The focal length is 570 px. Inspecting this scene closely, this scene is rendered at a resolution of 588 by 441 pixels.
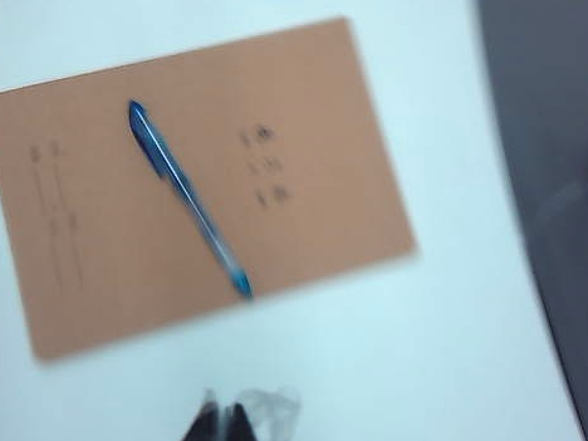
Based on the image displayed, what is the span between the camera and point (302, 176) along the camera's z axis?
0.387 meters

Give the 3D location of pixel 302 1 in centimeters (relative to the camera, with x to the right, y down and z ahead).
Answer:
(0.6, -15.5, 40.0)

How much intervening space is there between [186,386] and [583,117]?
2.375 feet

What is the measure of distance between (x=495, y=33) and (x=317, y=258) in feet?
2.621

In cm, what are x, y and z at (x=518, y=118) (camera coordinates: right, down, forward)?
(38.7, -17.7, 100.2)

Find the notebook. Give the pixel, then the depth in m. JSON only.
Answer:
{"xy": [302, 121], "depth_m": 0.391}

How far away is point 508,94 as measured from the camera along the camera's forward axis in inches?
40.01

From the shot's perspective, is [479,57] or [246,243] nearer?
[246,243]

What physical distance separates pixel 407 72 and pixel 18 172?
0.893 ft

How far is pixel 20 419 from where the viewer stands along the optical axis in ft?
1.147

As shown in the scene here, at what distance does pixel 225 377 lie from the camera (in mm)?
370

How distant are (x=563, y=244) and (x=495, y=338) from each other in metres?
0.643

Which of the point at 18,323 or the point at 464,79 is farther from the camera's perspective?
the point at 464,79

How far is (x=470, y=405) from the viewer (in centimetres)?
38.8

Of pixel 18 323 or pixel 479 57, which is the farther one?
pixel 479 57

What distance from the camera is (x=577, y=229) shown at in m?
0.913

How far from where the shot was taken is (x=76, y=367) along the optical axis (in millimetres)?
357

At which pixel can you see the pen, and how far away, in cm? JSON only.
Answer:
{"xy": [189, 199], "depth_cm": 37.2}

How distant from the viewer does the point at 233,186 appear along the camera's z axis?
1.245ft
